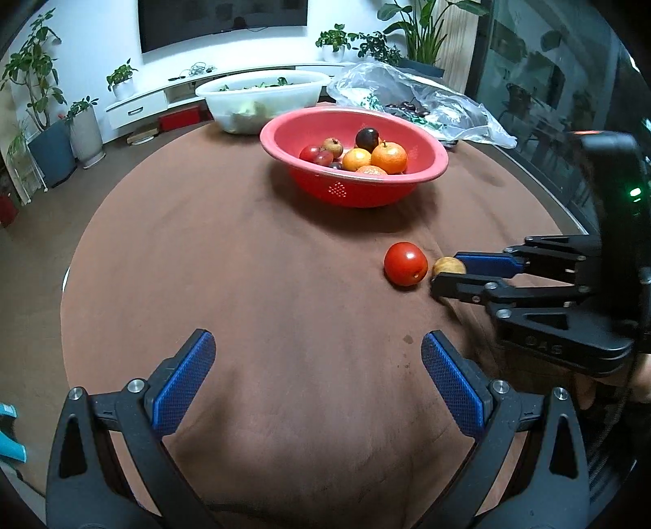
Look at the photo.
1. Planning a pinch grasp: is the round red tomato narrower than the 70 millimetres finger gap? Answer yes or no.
Yes
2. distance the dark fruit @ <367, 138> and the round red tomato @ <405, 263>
179 millimetres
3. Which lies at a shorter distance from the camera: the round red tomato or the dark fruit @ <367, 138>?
The round red tomato
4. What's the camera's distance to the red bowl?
288 millimetres
